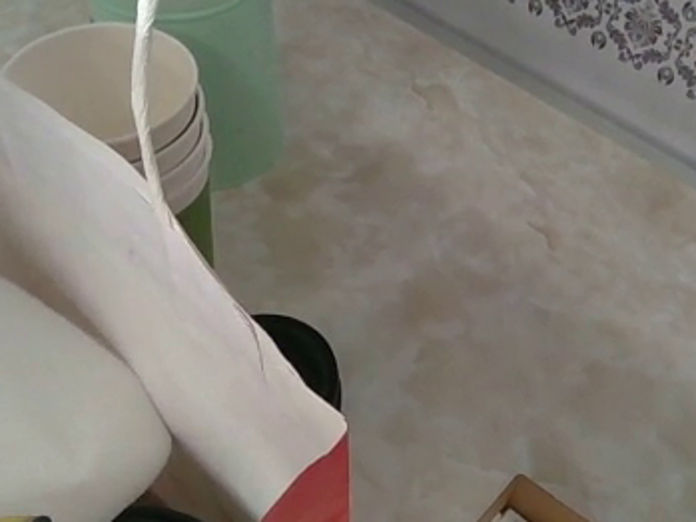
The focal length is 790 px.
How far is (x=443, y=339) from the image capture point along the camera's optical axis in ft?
1.548

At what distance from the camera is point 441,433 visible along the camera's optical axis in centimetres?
43.4

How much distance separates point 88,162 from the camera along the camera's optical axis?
21.3 centimetres

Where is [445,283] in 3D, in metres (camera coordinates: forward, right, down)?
(0.497, 0.063, 0.015)

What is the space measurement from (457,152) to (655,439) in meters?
0.248

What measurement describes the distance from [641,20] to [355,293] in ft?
0.958

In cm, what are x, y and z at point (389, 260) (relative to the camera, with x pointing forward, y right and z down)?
(50.9, 2.8, -0.1)

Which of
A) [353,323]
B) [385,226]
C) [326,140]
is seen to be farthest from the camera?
[326,140]

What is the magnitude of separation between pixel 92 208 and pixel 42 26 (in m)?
0.487

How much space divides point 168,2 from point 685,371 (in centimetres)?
36.3

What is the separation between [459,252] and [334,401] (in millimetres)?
156

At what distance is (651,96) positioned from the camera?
1.907ft

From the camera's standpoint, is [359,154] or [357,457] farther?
[359,154]

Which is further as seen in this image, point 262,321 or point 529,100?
point 529,100

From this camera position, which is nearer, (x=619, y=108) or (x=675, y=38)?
(x=675, y=38)

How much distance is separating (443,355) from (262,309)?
4.47 inches

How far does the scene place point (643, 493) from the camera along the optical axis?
410 millimetres

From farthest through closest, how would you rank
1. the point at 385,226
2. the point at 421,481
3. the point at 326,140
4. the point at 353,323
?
the point at 326,140
the point at 385,226
the point at 353,323
the point at 421,481

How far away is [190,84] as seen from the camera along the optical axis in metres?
0.376

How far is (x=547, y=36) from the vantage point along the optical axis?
0.620 m

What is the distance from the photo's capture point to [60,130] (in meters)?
0.214

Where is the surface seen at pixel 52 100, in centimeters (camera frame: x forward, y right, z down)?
(40.5, -14.4, -7.9)

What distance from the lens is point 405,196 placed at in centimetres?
54.3
